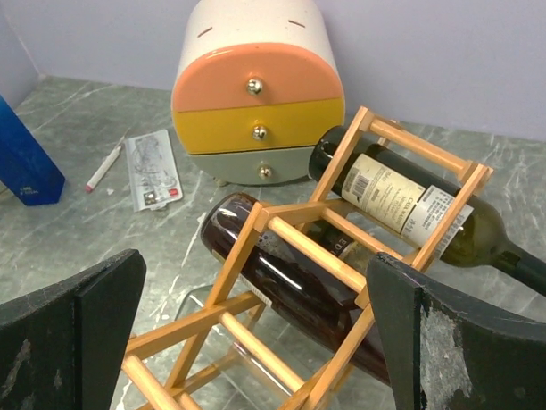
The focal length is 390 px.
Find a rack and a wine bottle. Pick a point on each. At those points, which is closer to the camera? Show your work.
Rack: pixel (286, 219), depth ≈ 35.1 cm
Wine bottle: pixel (384, 183), depth ≈ 40.3 cm
Depths: 35.1 < 40.3
Closer: rack
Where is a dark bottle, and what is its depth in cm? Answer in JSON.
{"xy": [294, 286], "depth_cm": 35.6}
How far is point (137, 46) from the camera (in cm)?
75.0
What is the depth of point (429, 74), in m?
0.625
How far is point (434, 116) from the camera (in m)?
0.681
